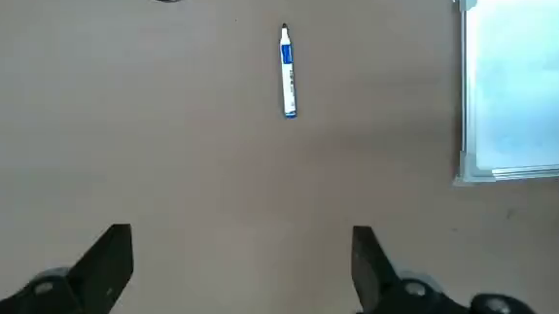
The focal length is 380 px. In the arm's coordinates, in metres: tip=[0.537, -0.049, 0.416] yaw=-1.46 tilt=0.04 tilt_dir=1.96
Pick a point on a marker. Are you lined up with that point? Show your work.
Marker: at (285, 41)
Spot straight below the gripper: (273, 105)
Offset right in the image ≈ 0.017 m
Offset up in the image ≈ 0.095 m
Image right, in the arm's axes = (cos(yaw), sin(yaw)) = (cos(-1.46), sin(-1.46)) = (0.111, -0.994)
Image up, in the arm's axes = (-sin(yaw), cos(yaw)) = (0.994, 0.111)
Move = offset right × image right + offset up × image up = 0.017 × (0.111, -0.994) + 0.095 × (0.994, 0.111) = (0.096, -0.006) m
New position = tip + move = (0.537, -0.049) + (0.096, -0.006) = (0.633, -0.055) m
Distance to move = √(0.096² + (-0.006)²) = 0.096 m
Lined up (within 0.02 m)? 0.096 ≥ 0.02, so no
